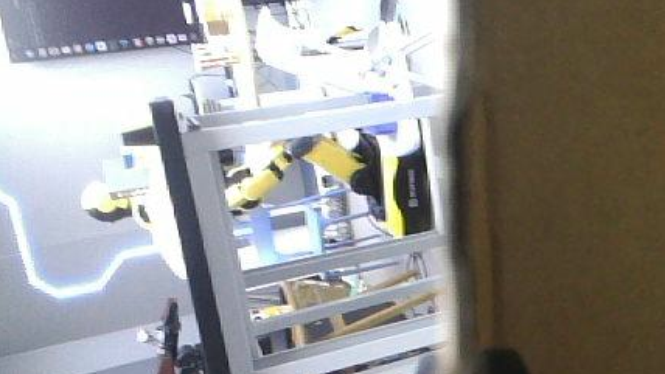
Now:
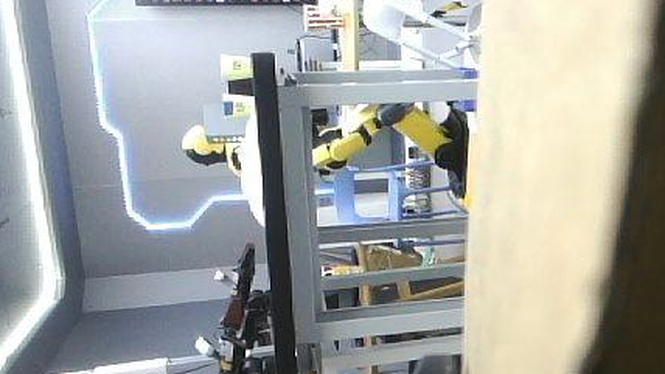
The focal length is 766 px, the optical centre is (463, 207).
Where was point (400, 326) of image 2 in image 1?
[340, 361]
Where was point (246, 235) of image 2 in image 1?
[163, 290]
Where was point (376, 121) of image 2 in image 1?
[286, 155]
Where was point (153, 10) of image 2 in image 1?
[30, 66]
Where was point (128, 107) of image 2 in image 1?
[16, 172]
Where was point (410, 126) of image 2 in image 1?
[321, 156]
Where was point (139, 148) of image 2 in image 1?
[33, 213]
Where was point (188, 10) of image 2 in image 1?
[69, 62]
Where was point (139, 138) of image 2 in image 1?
[32, 203]
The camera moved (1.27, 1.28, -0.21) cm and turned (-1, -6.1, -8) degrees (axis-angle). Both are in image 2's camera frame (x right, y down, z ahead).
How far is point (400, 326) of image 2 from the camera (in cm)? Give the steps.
Match in image 1: (340, 361)
Lens distortion: small
Corrected for the turn = (340, 361) rotated by (1, 6.1, 8) degrees = (404, 333)
Shift in y = 333 - 326 = 7 px, too small to triangulate
Estimated depth ≈ 187.7 cm
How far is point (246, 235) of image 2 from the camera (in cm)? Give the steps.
Match in image 1: (163, 290)
Lens distortion: small
Corrected for the turn = (163, 290) rotated by (1, 6.1, 8) degrees = (246, 238)
Shift in y = 238 - 235 = 3 px, too small to triangulate
Estimated depth ≈ 522.5 cm
